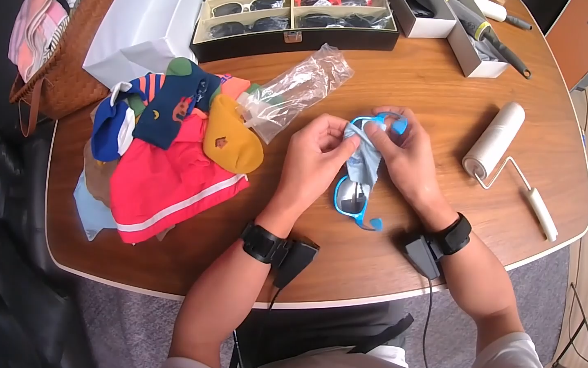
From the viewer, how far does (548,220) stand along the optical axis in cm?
27.0

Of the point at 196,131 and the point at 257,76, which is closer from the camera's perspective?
the point at 196,131

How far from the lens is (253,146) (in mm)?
345

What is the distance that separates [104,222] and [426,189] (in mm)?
507

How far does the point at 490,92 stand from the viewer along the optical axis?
34.0cm

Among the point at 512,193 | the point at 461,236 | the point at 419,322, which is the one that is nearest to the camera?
the point at 461,236

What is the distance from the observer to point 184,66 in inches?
11.38

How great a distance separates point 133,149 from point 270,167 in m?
0.189

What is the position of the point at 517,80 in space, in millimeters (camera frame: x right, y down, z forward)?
(472, -217, 341)

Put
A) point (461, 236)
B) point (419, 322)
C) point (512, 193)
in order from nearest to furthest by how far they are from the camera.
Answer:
1. point (461, 236)
2. point (512, 193)
3. point (419, 322)

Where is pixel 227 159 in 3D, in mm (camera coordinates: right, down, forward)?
(-91, -32, 334)

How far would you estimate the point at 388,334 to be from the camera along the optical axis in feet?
1.377

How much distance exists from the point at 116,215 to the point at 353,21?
0.454 metres

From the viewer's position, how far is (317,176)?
0.279 meters

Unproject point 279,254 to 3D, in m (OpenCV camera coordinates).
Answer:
(-0.018, 0.083, 0.293)

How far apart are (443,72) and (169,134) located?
445 millimetres

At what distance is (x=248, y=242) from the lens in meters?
0.276

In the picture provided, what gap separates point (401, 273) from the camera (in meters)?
0.314

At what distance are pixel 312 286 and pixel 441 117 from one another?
0.322 m

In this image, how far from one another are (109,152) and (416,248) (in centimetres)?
40.3

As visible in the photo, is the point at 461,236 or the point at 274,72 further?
the point at 274,72

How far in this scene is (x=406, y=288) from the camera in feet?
1.014
